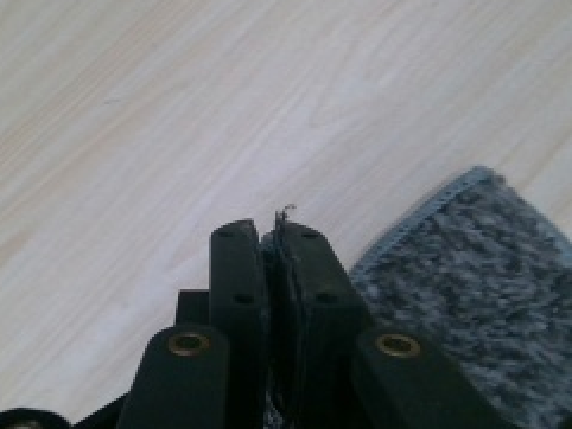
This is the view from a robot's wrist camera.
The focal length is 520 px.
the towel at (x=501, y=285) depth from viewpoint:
6.5 inches
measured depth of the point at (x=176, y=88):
8.2 inches
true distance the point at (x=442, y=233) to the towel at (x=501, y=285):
0.9 inches
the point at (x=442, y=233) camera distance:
6.8 inches
